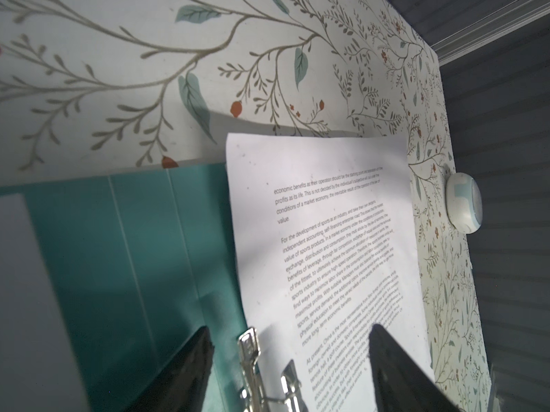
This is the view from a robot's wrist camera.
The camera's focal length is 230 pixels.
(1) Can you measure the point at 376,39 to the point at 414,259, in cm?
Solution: Roughly 25.3 cm.
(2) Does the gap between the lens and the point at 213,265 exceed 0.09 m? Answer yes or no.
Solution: Yes.
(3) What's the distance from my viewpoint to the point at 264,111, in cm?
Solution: Roughly 14.6 cm.
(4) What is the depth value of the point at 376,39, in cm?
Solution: Roughly 27.2 cm.
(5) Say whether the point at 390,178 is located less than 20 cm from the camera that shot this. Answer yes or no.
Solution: No.
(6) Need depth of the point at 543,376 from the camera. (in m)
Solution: Roughly 0.474 m.
